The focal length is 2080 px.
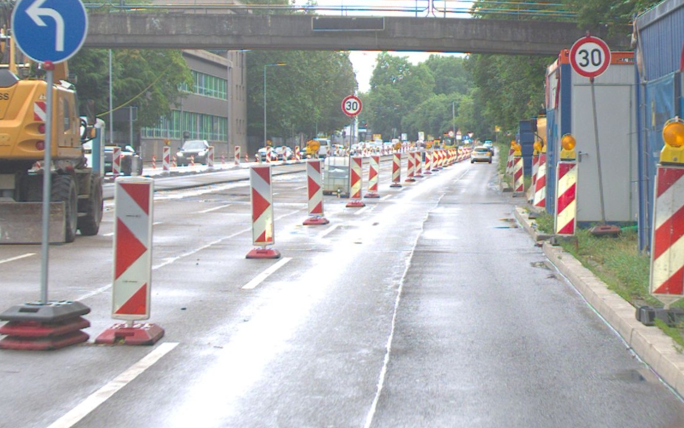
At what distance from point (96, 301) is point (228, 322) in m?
2.43

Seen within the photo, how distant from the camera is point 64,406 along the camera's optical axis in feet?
40.5

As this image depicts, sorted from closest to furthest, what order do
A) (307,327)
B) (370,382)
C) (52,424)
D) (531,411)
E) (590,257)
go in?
(52,424)
(531,411)
(370,382)
(307,327)
(590,257)

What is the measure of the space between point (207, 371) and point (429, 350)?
2185 mm

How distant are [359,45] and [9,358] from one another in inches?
1788

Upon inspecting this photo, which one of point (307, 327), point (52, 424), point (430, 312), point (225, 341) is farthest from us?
point (430, 312)

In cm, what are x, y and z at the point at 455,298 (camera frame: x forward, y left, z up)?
(2060, -113, -83)

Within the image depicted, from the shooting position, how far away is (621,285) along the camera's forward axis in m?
20.7

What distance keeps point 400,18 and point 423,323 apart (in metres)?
52.7

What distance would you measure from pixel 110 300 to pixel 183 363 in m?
5.42

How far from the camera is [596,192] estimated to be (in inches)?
1160

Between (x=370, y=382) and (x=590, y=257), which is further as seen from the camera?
(x=590, y=257)

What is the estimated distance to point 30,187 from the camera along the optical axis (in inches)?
1230

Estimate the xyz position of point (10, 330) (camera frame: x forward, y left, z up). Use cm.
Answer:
(1684, 266, -93)

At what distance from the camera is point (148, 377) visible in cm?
1367

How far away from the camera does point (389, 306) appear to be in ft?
64.6

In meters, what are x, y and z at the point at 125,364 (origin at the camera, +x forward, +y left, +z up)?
(14.55, 1.50, -1.03)

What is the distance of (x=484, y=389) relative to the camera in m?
13.3

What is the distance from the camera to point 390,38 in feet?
232

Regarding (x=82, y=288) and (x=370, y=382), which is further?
(x=82, y=288)

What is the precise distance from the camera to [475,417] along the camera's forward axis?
38.7 feet

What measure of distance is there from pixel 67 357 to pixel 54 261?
10632mm

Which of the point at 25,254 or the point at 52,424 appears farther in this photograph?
the point at 25,254
